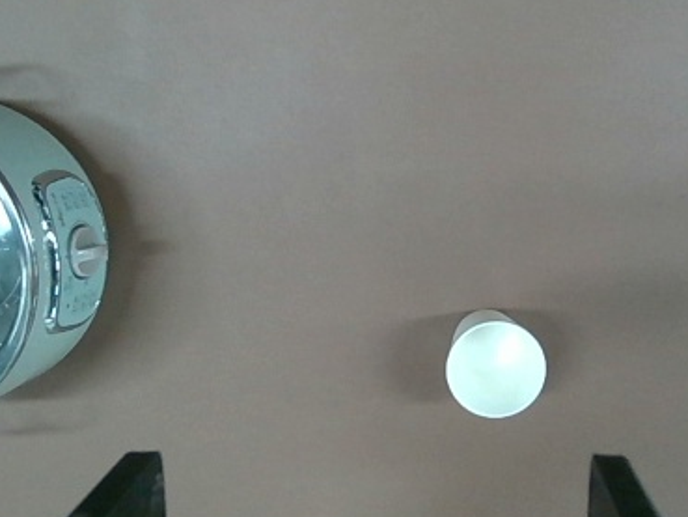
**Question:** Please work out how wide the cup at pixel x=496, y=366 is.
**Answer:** 0.075 m.

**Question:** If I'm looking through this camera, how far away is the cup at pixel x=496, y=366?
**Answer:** 0.547 m.

